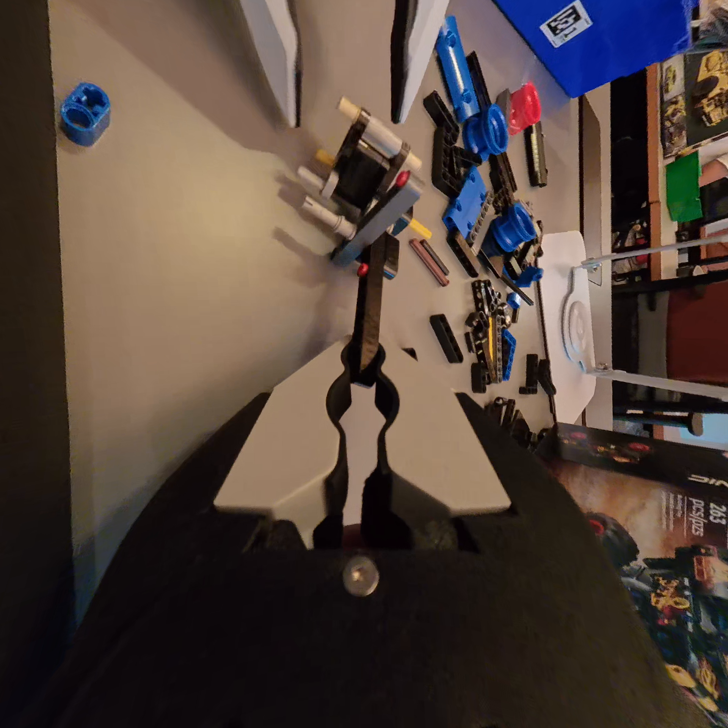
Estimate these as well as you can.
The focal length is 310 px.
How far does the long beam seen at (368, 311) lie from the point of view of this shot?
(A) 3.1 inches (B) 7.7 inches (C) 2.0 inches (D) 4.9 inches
(D)
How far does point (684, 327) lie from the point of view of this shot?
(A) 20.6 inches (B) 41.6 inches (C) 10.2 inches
(B)
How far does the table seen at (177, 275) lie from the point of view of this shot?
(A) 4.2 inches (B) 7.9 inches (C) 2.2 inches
(A)
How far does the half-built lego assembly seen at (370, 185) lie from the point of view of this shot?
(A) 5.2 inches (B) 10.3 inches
(A)
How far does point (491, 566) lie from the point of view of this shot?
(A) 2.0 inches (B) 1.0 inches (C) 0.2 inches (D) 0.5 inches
(A)
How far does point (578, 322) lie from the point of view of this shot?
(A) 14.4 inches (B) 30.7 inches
(A)
